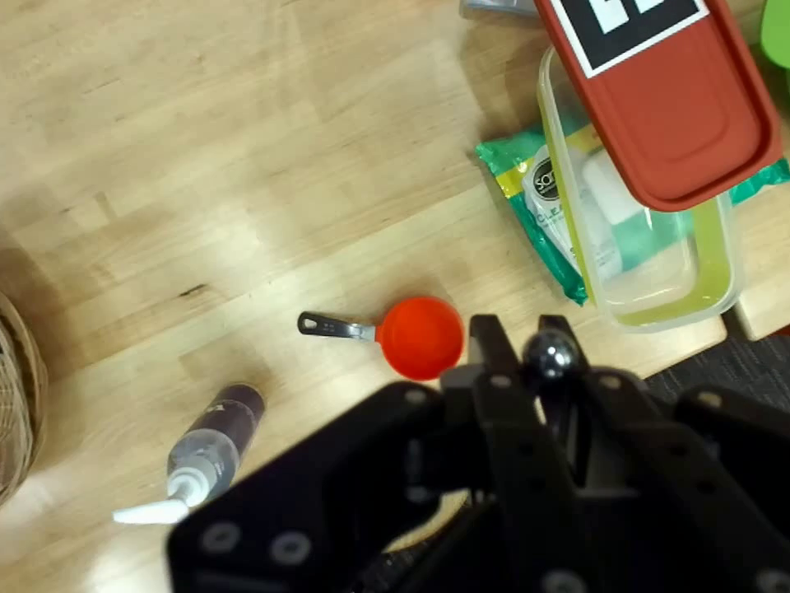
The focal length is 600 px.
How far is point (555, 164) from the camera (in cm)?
48.0
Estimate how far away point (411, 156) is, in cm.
54.9
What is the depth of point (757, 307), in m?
0.59
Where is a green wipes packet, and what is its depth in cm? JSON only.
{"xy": [514, 155], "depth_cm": 52.4}
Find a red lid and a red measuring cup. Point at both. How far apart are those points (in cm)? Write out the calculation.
Red lid: pixel (657, 60), depth: about 43.5 cm
Red measuring cup: pixel (419, 334), depth: about 53.8 cm
Difference in the image plane: about 26.6 cm
Depth difference = 53.8 - 43.5 = 10.3 cm
Distance = sqrt(difference in the image plane^2 + depth difference^2) = sqrt(26.6^2 + 10.3^2) = 28.5 cm
